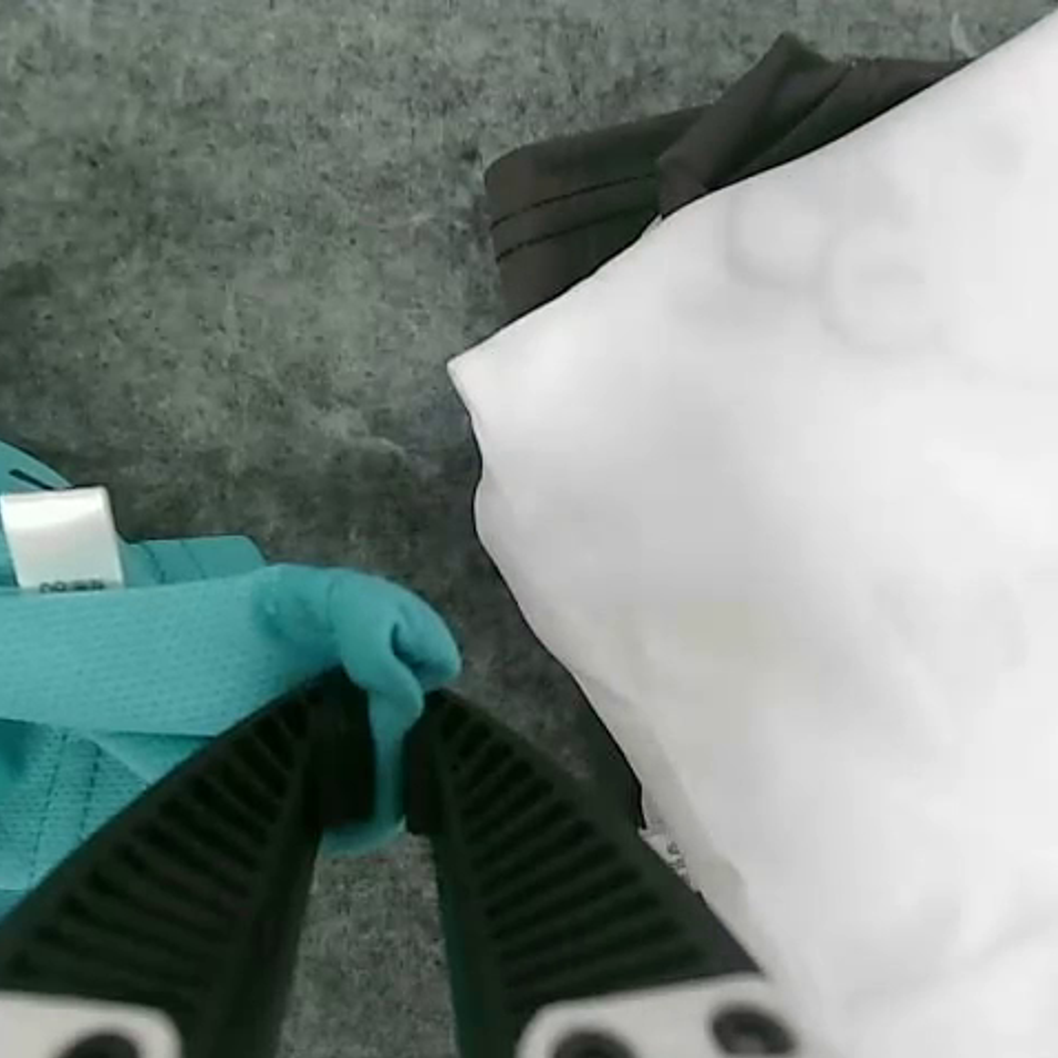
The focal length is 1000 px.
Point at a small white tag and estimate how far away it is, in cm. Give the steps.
Position in the image: (63, 541)
Edge pixels: (10, 545), (116, 537)
Apparent size = sqrt((116 - 10)^2 + (545 - 537)^2) = 106 px
Real size: about 1.4 cm
Depth = focal length * real size / apparent size = 1000 * 1.4 / 106 = 13.2 cm
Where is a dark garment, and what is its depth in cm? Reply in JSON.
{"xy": [574, 200], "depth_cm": 20.2}
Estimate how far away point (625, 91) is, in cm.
21.1
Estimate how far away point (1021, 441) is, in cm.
18.0
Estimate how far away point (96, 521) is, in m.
0.144
